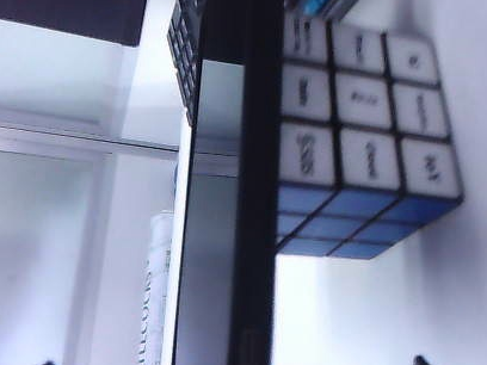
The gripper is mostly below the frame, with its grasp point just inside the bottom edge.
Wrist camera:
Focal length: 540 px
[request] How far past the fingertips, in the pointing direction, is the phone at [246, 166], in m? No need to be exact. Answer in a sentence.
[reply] Moving straight along its axis, the tool tip reaches the level of the phone at [246, 166] after 0.03 metres.
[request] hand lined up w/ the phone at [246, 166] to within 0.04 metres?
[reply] yes
